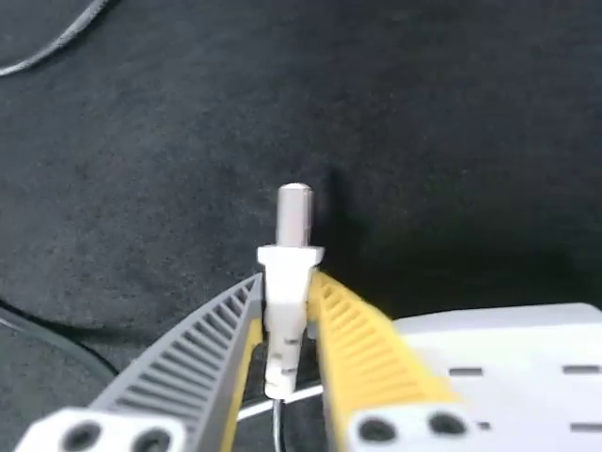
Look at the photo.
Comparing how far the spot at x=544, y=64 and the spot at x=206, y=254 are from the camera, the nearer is the spot at x=544, y=64.
